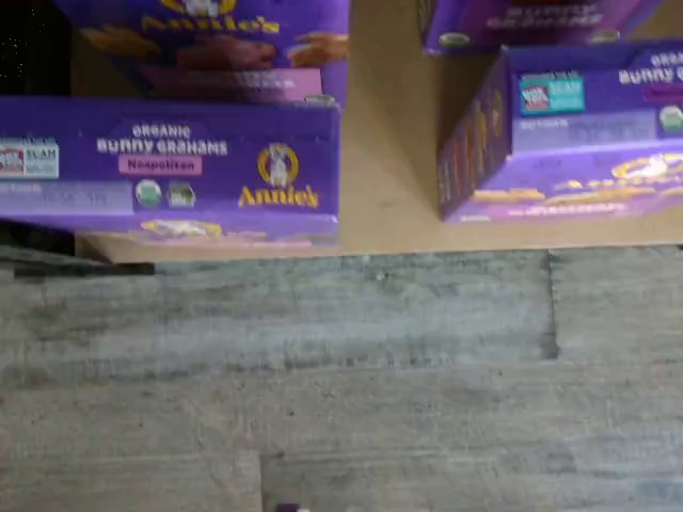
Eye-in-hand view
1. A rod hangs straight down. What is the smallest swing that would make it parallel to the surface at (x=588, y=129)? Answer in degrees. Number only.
84
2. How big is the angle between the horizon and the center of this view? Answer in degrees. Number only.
87
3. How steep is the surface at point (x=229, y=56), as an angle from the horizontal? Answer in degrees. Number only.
88
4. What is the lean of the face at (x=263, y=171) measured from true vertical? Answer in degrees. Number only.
88
